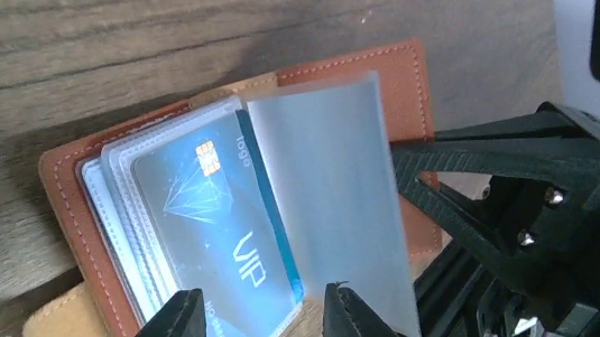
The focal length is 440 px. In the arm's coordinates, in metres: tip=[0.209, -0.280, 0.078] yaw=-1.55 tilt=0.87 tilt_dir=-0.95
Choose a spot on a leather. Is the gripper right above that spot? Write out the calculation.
Leather: pixel (398, 62)
Going straight down, the gripper lands at: (143, 272)
Error right in the picture ≈ 0.094 m
Error up in the picture ≈ 0.072 m
Picture right, in the arm's axes = (cos(yaw), sin(yaw)) = (cos(-1.55), sin(-1.55)) = (0.021, -1.000)
Picture up, in the arm's axes = (-sin(yaw), cos(yaw)) = (1.000, 0.021)
Move = error right × picture right + error up × picture up = 0.094 × (0.021, -1.000) + 0.072 × (1.000, 0.021) = (0.074, -0.092) m
New position = tip + move = (0.209, -0.280) + (0.074, -0.092) = (0.283, -0.372) m
Length of the move = √(0.074² + (-0.092)²) = 0.118 m
Lined up (within 0.02 m)? 0.118 ≥ 0.02, so no
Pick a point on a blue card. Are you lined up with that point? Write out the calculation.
Blue card: pixel (204, 185)
Going straight down, the gripper lands at: (143, 272)
Error right in the picture ≈ 0.024 m
Error up in the picture ≈ 0.026 m
Picture right, in the arm's axes = (cos(yaw), sin(yaw)) = (cos(-1.55), sin(-1.55)) = (0.021, -1.000)
Picture up, in the arm's axes = (-sin(yaw), cos(yaw)) = (1.000, 0.021)
Move = error right × picture right + error up × picture up = 0.024 × (0.021, -1.000) + 0.026 × (1.000, 0.021) = (0.027, -0.023) m
New position = tip + move = (0.209, -0.280) + (0.027, -0.023) = (0.236, -0.303) m
Length of the move = √(0.027² + (-0.023)²) = 0.035 m
Lined up (within 0.02 m)? 0.035 ≥ 0.02, so no
